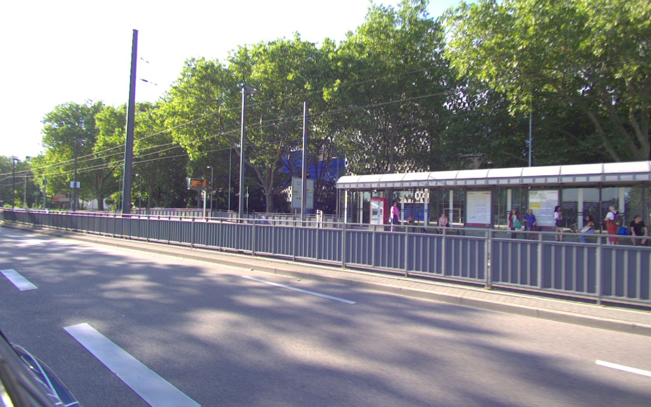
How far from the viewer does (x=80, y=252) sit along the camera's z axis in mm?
11363

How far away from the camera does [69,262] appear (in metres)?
9.23

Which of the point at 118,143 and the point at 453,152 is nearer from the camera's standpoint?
the point at 453,152

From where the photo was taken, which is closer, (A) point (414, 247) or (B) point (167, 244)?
(A) point (414, 247)

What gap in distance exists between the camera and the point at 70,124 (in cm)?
6552

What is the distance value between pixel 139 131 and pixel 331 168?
93.3 feet

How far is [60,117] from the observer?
64.0 metres

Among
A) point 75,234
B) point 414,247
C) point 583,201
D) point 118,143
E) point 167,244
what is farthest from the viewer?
point 118,143

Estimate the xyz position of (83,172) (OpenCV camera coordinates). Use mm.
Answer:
(-53494, -6671, 75959)

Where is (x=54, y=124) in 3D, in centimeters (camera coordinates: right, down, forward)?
(-5050, -1433, 6389)

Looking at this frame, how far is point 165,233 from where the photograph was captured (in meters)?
11.7

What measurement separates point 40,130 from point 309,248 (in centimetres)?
7359

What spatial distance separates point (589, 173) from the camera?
45.0 feet

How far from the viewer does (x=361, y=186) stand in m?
19.8

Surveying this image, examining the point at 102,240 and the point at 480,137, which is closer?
the point at 102,240

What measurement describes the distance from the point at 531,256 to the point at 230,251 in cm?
746

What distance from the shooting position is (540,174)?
14790mm

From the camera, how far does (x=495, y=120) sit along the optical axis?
2623 centimetres

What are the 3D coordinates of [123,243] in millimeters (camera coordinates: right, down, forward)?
(-7557, 1445, 12877)

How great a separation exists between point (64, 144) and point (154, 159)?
26.3 metres

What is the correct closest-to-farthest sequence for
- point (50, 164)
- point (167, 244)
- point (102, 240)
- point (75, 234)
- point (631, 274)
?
point (631, 274), point (167, 244), point (102, 240), point (75, 234), point (50, 164)

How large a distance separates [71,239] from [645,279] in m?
18.8

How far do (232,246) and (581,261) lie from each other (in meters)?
7.71
